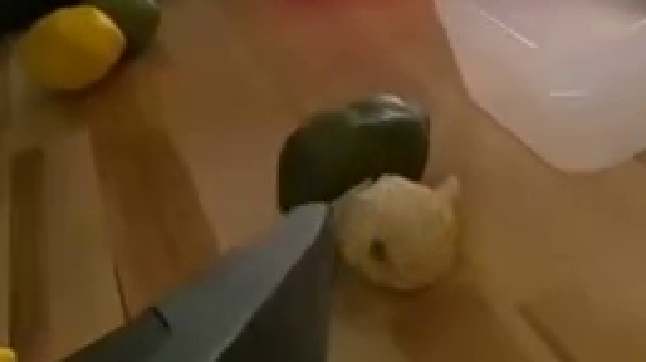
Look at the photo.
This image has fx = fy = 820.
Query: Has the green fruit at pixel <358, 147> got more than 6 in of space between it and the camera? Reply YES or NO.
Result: YES
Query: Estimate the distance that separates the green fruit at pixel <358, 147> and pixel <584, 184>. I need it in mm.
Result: Looks like 99 mm.
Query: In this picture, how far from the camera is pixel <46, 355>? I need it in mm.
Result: 341 mm, roughly.
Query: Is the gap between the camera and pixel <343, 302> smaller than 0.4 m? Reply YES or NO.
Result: YES
